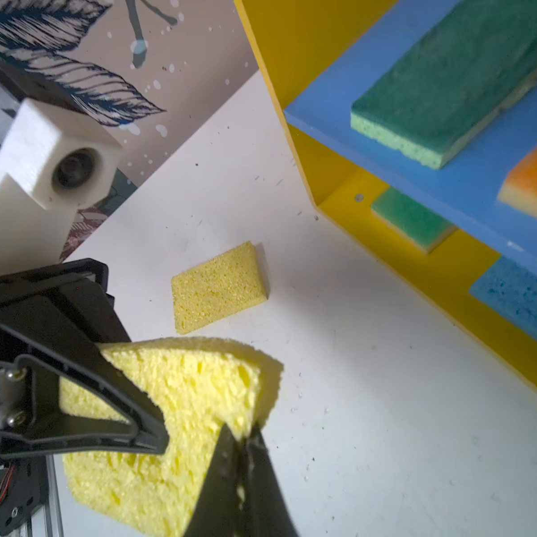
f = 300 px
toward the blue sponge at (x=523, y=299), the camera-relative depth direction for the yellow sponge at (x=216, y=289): closer
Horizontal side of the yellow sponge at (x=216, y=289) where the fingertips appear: right
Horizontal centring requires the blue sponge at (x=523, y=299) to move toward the left.
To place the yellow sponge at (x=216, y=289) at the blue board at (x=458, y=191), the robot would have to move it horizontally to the right in the image.
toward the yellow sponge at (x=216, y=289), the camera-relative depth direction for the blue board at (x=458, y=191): farther
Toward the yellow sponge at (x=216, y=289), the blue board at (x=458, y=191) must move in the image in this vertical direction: down.
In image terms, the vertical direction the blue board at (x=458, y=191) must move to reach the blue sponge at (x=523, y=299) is down.
